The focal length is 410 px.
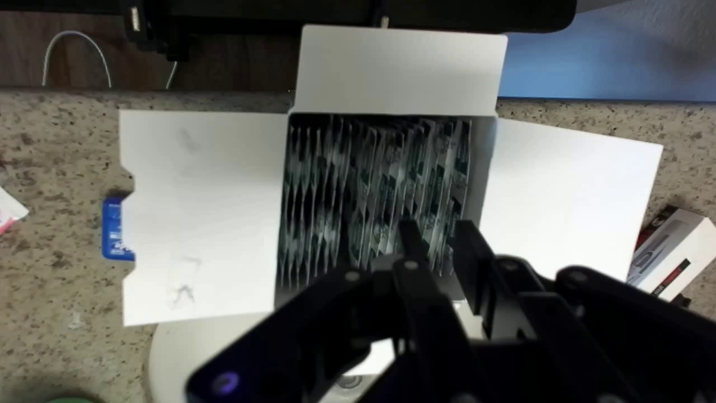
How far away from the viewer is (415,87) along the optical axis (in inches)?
7.38

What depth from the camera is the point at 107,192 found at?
0.319 meters

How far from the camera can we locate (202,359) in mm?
379

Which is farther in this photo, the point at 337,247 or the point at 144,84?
the point at 144,84

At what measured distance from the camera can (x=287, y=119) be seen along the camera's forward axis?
18.3cm

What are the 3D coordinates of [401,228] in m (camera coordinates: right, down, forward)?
(0.016, 0.010, 0.159)

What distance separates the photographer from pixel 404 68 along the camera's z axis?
182 mm

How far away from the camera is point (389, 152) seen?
225mm

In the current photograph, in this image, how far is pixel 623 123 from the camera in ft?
1.253

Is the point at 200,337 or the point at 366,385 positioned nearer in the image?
the point at 200,337

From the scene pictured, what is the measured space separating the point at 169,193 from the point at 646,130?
0.416 metres

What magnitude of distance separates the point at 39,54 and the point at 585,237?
4.071 ft

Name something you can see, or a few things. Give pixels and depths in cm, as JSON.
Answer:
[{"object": "small white box", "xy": [674, 258], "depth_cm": 38.0}]

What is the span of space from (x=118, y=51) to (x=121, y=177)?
0.880 m

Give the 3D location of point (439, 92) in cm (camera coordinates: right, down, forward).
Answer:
(3.6, -5.1, 19.1)

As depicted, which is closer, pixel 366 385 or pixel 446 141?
pixel 446 141

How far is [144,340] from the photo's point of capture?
358 mm

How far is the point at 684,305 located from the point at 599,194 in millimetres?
361
